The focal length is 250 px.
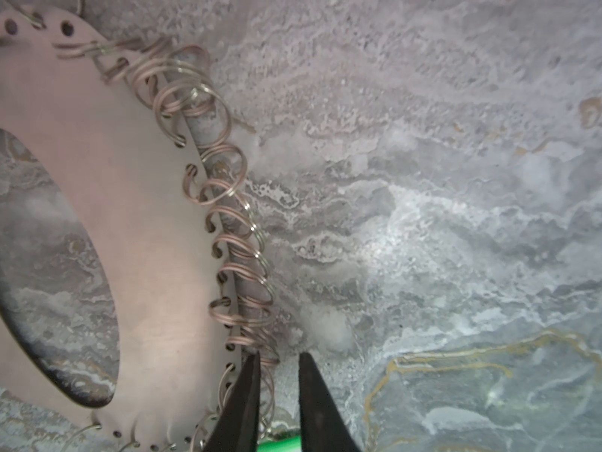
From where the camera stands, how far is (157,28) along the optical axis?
0.250 ft

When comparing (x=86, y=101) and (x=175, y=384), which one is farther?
(x=175, y=384)

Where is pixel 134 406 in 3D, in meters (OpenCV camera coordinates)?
(-0.077, 0.078, 0.111)

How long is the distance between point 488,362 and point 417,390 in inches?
1.21

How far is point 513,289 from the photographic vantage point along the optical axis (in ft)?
0.343

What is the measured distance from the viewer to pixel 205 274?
0.095 metres

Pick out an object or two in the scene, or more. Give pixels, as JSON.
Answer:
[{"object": "keyring", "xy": [155, 234]}]

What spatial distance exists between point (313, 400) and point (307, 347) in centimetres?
3.7

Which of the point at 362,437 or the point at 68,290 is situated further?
the point at 362,437

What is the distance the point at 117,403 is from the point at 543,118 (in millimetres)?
198

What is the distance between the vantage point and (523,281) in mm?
104

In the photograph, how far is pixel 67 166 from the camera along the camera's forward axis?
0.271ft

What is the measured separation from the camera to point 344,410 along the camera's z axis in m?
0.117

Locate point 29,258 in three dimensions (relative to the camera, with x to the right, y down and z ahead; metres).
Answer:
(-0.110, 0.012, 0.093)

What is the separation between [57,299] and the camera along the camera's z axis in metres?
0.098

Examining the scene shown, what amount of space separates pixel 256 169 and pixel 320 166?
0.023m

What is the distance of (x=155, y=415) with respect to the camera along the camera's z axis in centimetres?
11.3
